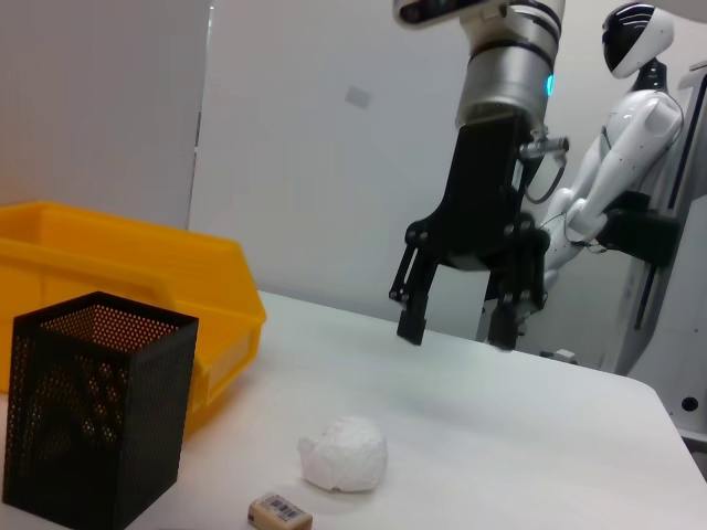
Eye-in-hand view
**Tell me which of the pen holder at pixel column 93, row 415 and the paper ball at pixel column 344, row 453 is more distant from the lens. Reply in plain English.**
Out of the pen holder at pixel column 93, row 415 and the paper ball at pixel column 344, row 453, the one further from the camera is the paper ball.

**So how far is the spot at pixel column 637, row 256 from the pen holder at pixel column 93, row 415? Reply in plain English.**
The Euclidean distance from the spot at pixel column 637, row 256 to the pen holder at pixel column 93, row 415 measures 199.2 centimeters.

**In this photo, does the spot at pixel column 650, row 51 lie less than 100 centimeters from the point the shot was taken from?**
No.

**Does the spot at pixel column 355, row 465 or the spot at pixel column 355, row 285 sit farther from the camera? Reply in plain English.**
Between the spot at pixel column 355, row 465 and the spot at pixel column 355, row 285, the object deeper in the scene is the spot at pixel column 355, row 285.

